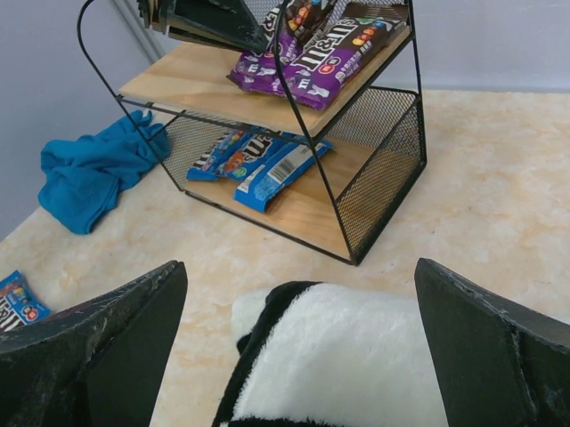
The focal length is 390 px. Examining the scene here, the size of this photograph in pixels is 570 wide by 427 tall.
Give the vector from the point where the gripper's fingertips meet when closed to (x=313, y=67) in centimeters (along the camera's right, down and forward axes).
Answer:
(1.6, -13.4, 14.6)

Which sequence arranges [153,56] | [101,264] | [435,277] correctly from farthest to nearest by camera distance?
1. [153,56]
2. [101,264]
3. [435,277]

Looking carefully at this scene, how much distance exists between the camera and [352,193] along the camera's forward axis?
16.59 inches

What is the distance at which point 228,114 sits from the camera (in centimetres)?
33.1

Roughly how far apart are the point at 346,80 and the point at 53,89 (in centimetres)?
63.7

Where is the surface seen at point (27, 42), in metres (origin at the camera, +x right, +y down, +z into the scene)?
(-0.429, -0.286, 0.668)

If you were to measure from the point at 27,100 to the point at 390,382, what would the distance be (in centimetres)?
76.6

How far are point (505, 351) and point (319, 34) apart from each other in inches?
12.02

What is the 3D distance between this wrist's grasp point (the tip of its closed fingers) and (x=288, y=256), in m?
0.275

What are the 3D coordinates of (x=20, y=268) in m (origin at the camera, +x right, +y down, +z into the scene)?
(-0.383, 0.080, 0.581)

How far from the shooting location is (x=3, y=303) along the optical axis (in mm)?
506

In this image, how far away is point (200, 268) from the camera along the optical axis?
1.496ft

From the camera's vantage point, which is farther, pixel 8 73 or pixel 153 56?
pixel 153 56

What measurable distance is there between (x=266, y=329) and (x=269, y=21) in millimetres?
264

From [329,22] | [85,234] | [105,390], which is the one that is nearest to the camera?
[105,390]

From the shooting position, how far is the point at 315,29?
0.330 meters

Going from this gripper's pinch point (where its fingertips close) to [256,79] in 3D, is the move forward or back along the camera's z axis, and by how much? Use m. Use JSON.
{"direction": "forward", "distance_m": 0.172}

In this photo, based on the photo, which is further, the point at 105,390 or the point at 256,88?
the point at 256,88

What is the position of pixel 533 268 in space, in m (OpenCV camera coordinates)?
(0.217, 0.048, 0.319)

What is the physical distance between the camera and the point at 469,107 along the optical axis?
0.480 m

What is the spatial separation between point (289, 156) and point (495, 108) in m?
0.264

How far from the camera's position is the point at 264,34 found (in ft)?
1.072

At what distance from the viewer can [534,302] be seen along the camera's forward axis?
30.1 cm

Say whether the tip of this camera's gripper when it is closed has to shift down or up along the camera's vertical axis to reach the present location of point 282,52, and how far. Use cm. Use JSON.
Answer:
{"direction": "up", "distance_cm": 15.5}

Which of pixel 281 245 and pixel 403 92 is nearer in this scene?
pixel 403 92

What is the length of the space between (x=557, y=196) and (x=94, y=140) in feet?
2.104

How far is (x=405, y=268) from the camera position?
1.191 ft
